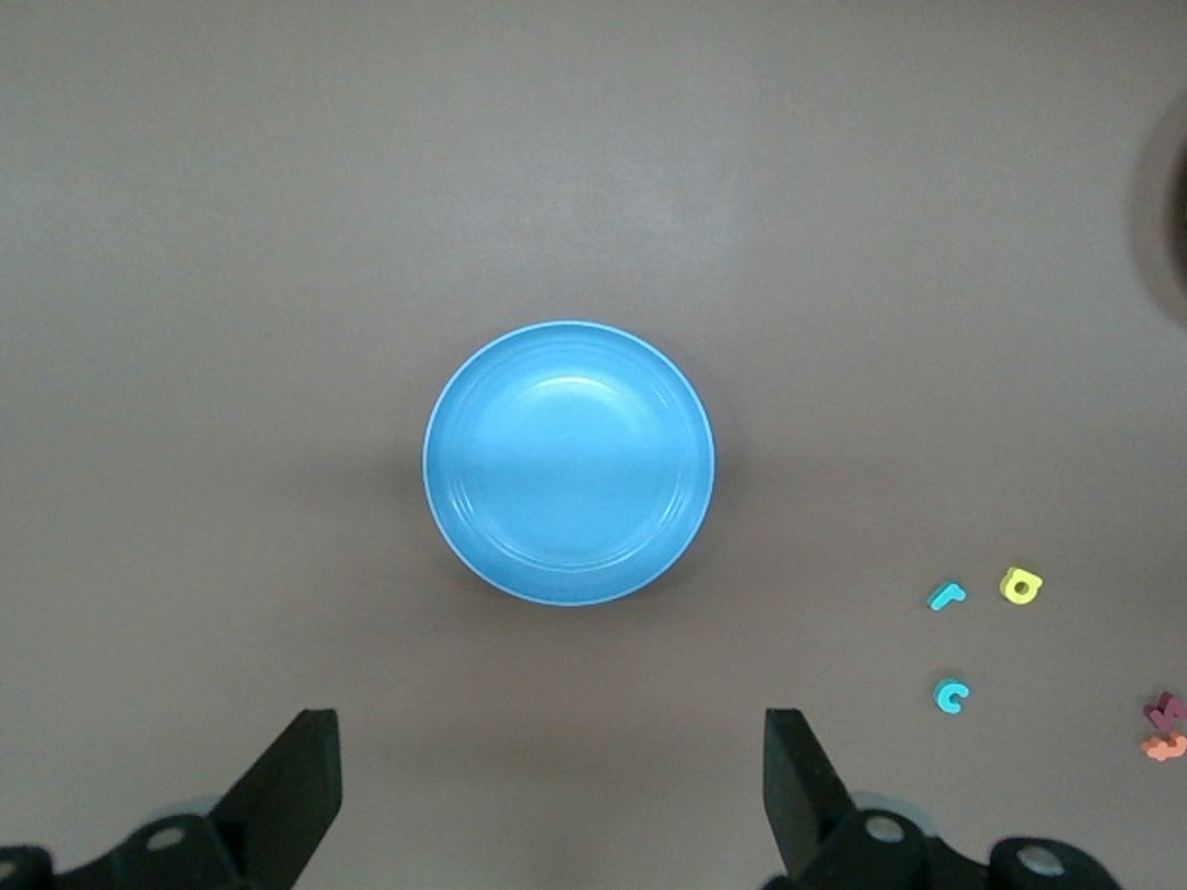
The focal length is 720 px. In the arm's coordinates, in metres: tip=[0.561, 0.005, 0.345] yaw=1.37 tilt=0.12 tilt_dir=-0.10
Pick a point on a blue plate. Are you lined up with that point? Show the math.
Blue plate: at (570, 440)
Going straight down, the gripper lands at: (578, 440)
Offset right in the image ≈ -0.006 m
Offset up in the image ≈ 0.000 m
Image right, in the arm's axes = (cos(yaw), sin(yaw)) = (cos(1.37), sin(1.37)) = (0.199, 0.980)
Image up, in the arm's axes = (-sin(yaw), cos(yaw)) = (-0.980, 0.199)
Move = offset right * image right + offset up * image up = -0.006 * (0.199, 0.980) + 0.000 * (-0.980, 0.199) = (-0.001, -0.006) m
Goal = tip + move = (0.561, 0.005) + (-0.001, -0.006) = (0.560, -0.001) m
Length of the move = sqrt((-0.001)^2 + (-0.006)^2) = 0.006 m
Lined up (within 0.02 m)? 0.006 < 0.02, so yes
